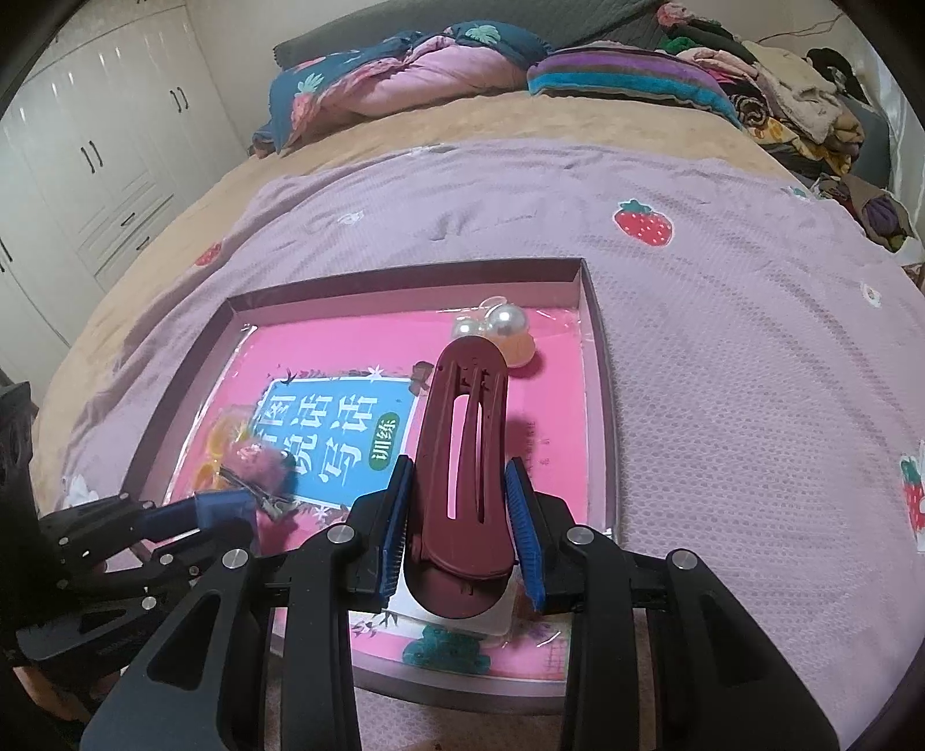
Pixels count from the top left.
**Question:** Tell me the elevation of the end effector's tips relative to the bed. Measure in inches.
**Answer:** 1.5 inches

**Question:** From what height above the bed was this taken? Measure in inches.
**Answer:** 6.3 inches

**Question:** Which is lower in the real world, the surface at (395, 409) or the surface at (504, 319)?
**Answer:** The surface at (395, 409)

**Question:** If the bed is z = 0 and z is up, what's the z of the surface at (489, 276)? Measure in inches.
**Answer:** 0.8 inches

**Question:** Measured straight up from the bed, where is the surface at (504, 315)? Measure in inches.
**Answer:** 1.2 inches

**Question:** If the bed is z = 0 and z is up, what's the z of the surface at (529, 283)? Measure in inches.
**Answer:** 0.6 inches

